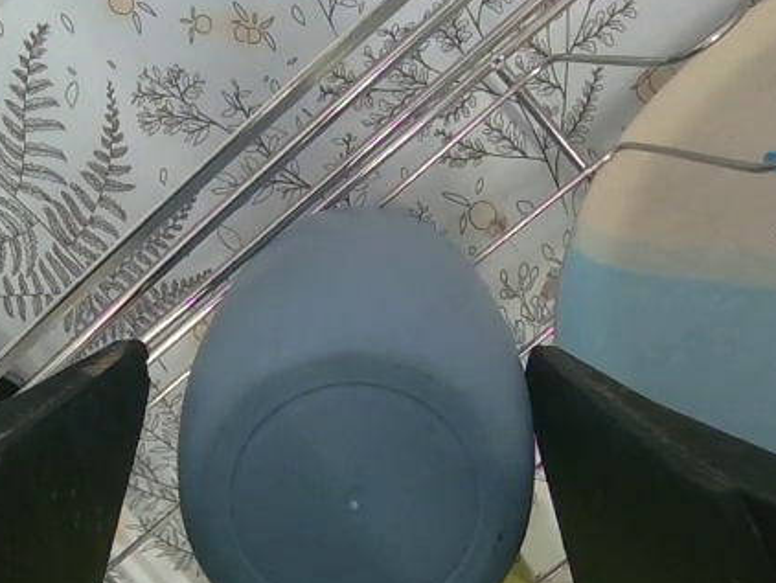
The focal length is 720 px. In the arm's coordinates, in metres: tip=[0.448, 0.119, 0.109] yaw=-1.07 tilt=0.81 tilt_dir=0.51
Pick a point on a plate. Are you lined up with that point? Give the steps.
Plate: pixel (767, 304)
Going straight down, the gripper lands at: (335, 362)
Offset right in the image ≈ 0.083 m
Offset up in the image ≈ 0.014 m
Image right, in the arm's axes = (cos(yaw), sin(yaw)) = (cos(-1.07), sin(-1.07)) = (0.480, -0.877)
Image up, in the arm's axes = (-sin(yaw), cos(yaw)) = (0.877, 0.480)
Move = offset right * image right + offset up * image up = 0.083 * (0.480, -0.877) + 0.014 * (0.877, 0.480) = (0.052, -0.066) m
New position = tip + move = (0.448, 0.119) + (0.052, -0.066) = (0.500, 0.053) m
Distance to move = sqrt(0.052^2 + (-0.066)^2) = 0.084 m
Lined up (within 0.02 m)? 0.084 >= 0.02, so no
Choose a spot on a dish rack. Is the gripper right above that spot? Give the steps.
Dish rack: pixel (497, 57)
Going straight down, the gripper lands at: (335, 362)
Offset right in the image ≈ 0.049 m
Offset up in the image ≈ 0.081 m
Image right, in the arm's axes = (cos(yaw), sin(yaw)) = (cos(-1.07), sin(-1.07)) = (0.480, -0.877)
Image up, in the arm's axes = (-sin(yaw), cos(yaw)) = (0.877, 0.480)
Move = offset right * image right + offset up * image up = 0.049 * (0.480, -0.877) + 0.081 * (0.877, 0.480) = (0.095, -0.004) m
New position = tip + move = (0.448, 0.119) + (0.095, -0.004) = (0.543, 0.115) m
Distance to move = sqrt(0.095^2 + (-0.004)^2) = 0.095 m
Lined up (within 0.02 m)? 0.095 >= 0.02, so no
